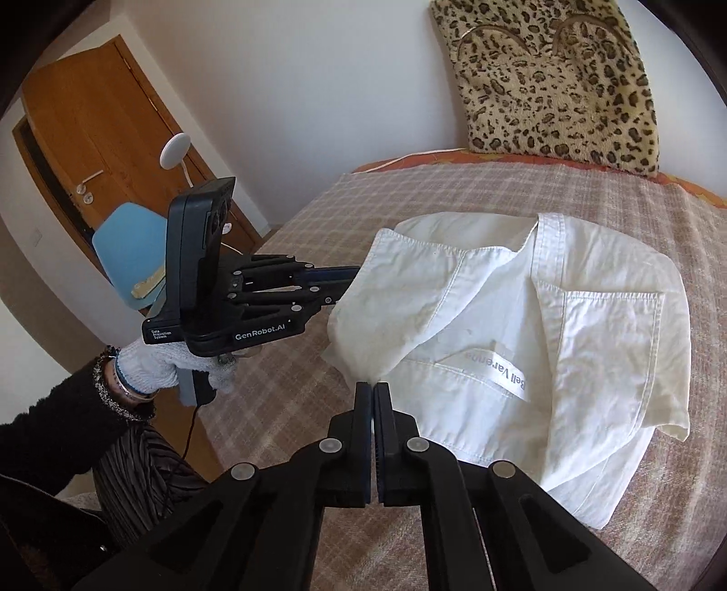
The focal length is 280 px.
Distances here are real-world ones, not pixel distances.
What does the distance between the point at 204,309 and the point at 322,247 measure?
0.913ft

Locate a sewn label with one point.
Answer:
(514, 375)

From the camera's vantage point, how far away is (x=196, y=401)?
0.234 m

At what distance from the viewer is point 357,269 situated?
0.790ft

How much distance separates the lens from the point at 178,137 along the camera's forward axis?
43.5 cm

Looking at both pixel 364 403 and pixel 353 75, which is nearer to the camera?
pixel 364 403

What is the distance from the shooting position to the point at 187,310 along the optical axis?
0.528 feet

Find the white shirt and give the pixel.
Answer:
(568, 341)

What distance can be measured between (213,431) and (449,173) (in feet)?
1.675

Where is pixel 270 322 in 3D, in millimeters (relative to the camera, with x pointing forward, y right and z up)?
(172, -62, -4)

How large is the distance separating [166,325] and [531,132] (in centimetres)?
54.2

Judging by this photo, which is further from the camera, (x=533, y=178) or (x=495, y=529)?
(x=533, y=178)

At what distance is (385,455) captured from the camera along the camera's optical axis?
76mm

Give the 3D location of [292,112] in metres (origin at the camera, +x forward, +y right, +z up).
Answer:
(0.767, -0.261, 0.714)

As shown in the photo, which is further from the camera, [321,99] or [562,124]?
[321,99]

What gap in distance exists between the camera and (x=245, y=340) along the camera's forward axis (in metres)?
0.168

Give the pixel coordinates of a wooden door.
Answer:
(91,137)

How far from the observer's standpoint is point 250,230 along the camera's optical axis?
63.78 inches

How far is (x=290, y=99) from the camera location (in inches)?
28.32

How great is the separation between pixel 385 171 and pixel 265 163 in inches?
35.67
